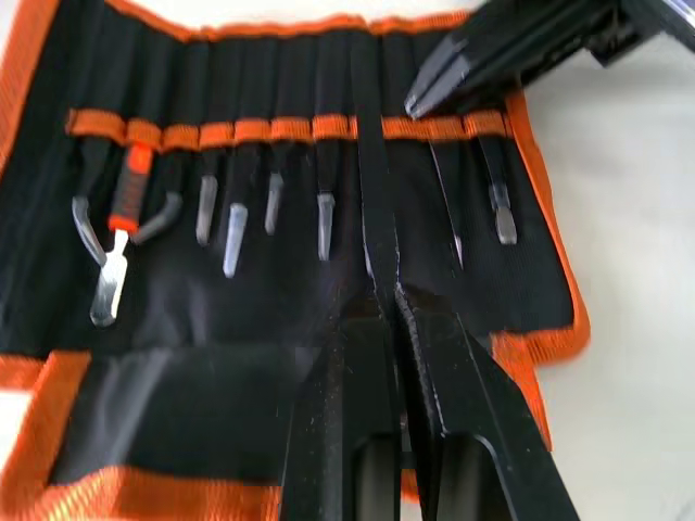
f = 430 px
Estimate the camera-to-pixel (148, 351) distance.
12.8 cm
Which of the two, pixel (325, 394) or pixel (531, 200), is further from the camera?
Pixel (531, 200)
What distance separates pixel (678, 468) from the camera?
12.4 cm
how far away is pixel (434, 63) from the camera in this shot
16.4 cm
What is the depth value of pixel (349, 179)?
16.3 cm
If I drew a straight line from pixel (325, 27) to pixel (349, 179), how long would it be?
8.3 cm
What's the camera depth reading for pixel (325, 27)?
19.5 cm
